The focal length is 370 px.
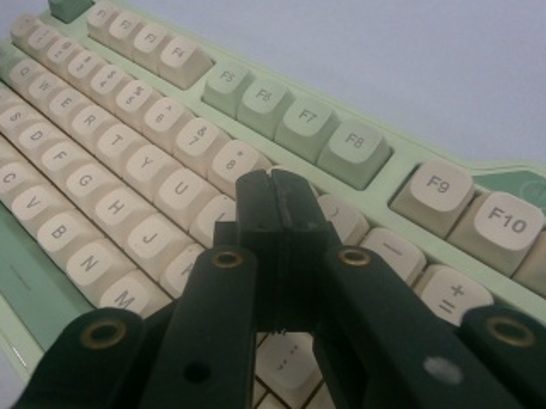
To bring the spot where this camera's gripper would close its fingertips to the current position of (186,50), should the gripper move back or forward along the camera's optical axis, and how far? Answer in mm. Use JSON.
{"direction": "forward", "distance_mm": 39}

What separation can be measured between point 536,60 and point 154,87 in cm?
18.1

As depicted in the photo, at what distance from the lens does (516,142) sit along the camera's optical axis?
0.165m

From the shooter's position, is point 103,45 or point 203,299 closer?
point 203,299

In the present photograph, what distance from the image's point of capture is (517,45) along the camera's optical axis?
0.195 meters

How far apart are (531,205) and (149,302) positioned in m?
0.108

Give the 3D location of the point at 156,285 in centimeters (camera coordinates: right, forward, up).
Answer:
(-3.7, 11.4, -2.5)

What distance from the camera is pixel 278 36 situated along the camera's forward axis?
0.703 ft

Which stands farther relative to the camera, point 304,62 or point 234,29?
point 234,29

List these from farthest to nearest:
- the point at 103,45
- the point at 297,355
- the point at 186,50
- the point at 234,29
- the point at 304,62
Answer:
the point at 234,29
the point at 304,62
the point at 103,45
the point at 186,50
the point at 297,355

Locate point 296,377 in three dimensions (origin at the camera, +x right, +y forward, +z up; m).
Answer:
(0.006, 0.094, -0.044)

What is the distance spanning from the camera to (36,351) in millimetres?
106

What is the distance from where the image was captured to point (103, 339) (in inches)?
2.14

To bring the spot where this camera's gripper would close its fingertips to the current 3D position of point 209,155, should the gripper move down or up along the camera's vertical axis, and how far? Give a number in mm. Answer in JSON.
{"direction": "up", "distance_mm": 24}

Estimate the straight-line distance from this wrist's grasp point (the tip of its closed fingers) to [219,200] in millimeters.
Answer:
21

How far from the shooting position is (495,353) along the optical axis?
2.19 inches

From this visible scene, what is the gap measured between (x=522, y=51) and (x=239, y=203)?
0.600ft

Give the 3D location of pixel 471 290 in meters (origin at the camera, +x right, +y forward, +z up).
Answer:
(0.050, 0.098, -0.022)

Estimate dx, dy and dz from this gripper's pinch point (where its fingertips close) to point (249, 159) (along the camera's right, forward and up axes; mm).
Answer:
(-7, 11, 22)

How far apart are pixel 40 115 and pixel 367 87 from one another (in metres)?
0.154

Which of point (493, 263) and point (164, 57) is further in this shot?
point (164, 57)

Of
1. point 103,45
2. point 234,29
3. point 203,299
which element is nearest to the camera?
point 203,299

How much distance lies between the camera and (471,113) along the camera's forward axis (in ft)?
0.573

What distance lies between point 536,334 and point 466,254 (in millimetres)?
51

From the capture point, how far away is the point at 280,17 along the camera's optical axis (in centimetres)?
22.4

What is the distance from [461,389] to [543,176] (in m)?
0.098

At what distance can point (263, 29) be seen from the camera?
219mm
